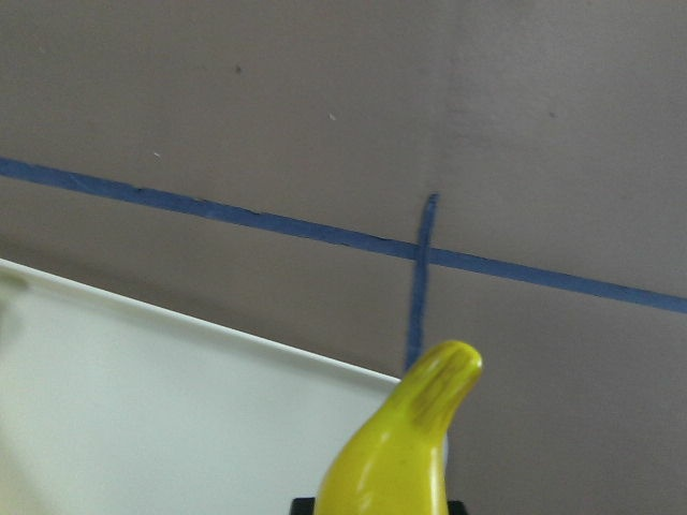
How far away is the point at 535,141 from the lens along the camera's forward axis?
12.95 inches

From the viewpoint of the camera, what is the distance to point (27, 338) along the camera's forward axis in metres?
0.254

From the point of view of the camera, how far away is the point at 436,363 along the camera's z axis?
176 mm

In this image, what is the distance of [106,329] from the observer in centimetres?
26.1

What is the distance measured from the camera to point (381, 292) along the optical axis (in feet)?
0.966

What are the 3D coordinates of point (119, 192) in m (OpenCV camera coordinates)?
(-0.123, -0.037, 0.275)

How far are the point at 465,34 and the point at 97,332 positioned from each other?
289 millimetres

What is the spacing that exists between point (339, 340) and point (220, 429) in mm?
80

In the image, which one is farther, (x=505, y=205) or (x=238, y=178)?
(x=505, y=205)

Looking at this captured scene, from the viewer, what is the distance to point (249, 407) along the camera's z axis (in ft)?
0.884

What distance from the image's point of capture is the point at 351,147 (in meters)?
0.304

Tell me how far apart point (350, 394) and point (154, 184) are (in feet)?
0.527

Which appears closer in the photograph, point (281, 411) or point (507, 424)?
point (281, 411)

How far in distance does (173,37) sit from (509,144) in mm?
217

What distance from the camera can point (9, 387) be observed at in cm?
24.9

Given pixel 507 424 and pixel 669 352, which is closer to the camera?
pixel 507 424

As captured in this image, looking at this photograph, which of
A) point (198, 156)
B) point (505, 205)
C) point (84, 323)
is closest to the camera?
point (84, 323)

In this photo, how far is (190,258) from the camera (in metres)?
0.277

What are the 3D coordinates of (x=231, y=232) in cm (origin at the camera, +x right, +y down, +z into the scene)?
(-6.4, -1.6, 28.3)

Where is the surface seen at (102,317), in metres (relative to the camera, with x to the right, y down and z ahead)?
(-0.127, 0.030, 0.262)

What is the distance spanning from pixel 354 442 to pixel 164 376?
13.7 cm

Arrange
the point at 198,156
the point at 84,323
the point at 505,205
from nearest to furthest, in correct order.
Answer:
the point at 84,323 < the point at 198,156 < the point at 505,205

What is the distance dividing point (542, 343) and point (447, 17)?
22.0 centimetres
